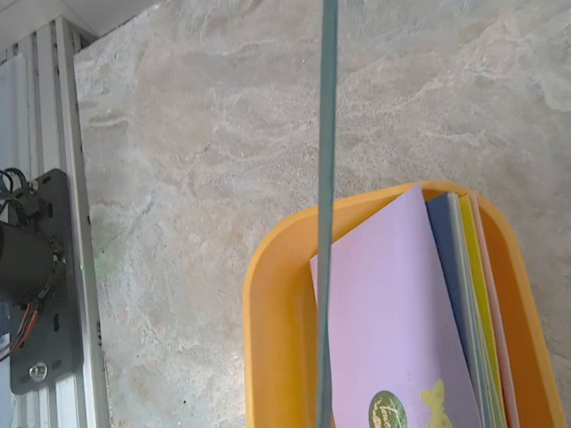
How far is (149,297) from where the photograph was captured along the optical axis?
40.6 cm

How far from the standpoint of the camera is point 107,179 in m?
0.48

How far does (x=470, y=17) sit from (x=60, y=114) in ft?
1.49

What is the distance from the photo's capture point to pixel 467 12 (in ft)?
1.23

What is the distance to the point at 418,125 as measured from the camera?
0.36m

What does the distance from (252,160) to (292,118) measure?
0.05m

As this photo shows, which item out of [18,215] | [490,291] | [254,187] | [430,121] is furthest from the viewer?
[18,215]

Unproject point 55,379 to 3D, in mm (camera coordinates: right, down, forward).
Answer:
(-202, 137, 406)

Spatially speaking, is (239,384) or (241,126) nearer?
(239,384)

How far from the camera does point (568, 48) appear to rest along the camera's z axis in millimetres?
329

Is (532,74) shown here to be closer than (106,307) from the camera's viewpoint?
Yes

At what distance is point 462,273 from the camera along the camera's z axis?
233 millimetres

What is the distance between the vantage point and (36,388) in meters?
0.41

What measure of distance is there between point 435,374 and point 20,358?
1.255 ft

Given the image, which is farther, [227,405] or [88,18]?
[88,18]

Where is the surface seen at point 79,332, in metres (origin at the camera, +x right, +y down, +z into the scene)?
(-0.187, 0.102, 0.420)

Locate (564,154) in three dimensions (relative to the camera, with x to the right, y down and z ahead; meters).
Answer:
(0.200, -0.039, 0.305)

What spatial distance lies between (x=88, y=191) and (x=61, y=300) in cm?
11.0

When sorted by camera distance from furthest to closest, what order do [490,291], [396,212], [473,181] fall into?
[473,181] → [396,212] → [490,291]

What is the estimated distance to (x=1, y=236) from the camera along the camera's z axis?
1.295 feet

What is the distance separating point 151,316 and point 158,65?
0.861 feet

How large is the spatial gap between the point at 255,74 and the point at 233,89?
26mm

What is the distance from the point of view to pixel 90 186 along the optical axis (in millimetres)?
483
